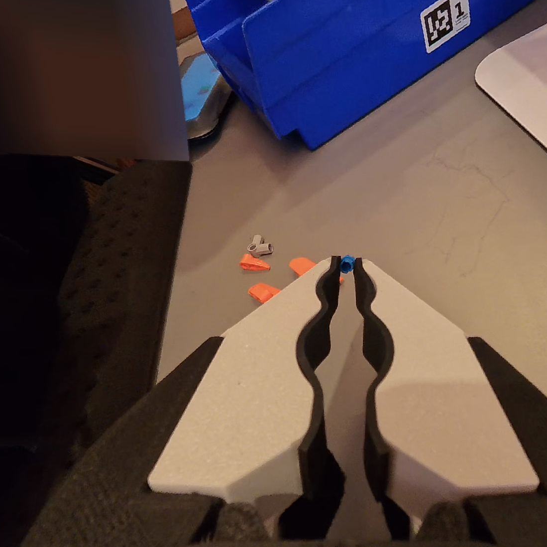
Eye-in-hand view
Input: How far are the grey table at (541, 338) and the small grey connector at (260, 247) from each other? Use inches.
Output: Approx. 7.1 in
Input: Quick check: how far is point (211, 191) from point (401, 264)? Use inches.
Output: Approx. 8.0 in
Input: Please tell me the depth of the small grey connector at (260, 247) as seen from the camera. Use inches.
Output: Approx. 11.0 in
